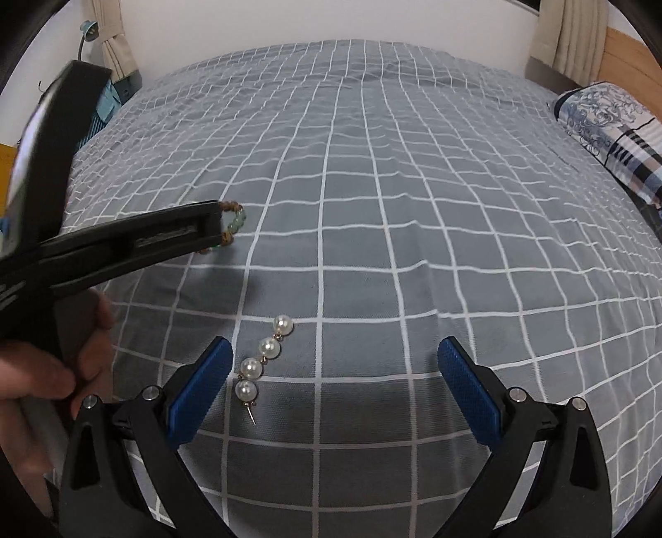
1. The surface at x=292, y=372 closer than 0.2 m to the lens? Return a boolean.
true
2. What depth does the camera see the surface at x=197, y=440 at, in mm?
103 mm
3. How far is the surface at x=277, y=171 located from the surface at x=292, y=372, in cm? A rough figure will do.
19 cm
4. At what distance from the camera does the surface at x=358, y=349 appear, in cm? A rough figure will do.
14 cm
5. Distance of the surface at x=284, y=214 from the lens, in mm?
202 mm
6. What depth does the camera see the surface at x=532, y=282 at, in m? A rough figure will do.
0.16 m
